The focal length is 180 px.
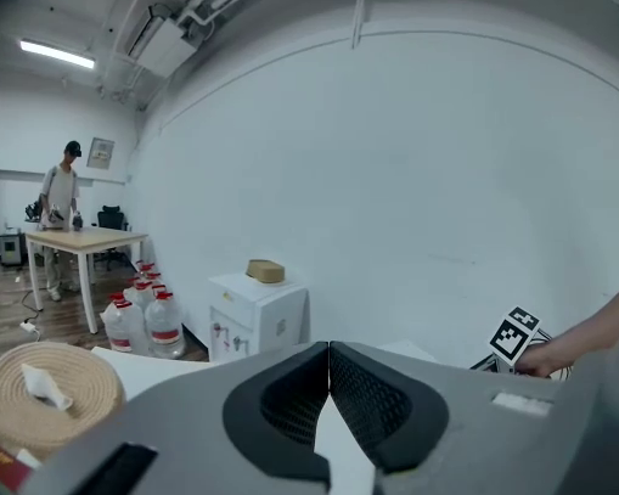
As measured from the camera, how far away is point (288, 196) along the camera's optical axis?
857 millimetres

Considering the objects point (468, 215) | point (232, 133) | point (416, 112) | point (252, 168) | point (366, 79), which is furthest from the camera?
point (232, 133)

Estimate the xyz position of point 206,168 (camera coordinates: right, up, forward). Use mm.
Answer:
(-782, 584, 1246)

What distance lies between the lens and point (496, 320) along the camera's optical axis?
0.435 m

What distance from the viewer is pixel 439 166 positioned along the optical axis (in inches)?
20.87

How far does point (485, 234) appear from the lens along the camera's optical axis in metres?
0.461

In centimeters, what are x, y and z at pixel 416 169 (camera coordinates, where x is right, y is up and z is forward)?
(38.6, 28.9, 57.3)

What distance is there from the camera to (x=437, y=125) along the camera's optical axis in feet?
1.704

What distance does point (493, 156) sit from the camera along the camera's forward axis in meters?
0.424

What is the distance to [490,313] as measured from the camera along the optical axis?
44.9 cm

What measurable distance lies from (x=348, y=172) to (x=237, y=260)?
2.541ft

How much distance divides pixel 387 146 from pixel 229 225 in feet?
3.123

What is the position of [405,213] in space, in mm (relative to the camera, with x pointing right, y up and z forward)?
(345, 125, 602)

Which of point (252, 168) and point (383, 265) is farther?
point (252, 168)

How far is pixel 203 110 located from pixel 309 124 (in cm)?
130.2

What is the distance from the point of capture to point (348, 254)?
0.717 m

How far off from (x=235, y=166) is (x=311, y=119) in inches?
21.86

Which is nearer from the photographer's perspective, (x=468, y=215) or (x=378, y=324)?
(x=468, y=215)

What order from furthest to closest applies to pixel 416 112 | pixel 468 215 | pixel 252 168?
1. pixel 252 168
2. pixel 416 112
3. pixel 468 215

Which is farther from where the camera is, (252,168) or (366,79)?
(252,168)

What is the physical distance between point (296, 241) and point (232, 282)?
0.326 meters

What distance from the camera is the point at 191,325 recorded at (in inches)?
56.54

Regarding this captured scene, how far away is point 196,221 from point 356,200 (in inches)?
47.68
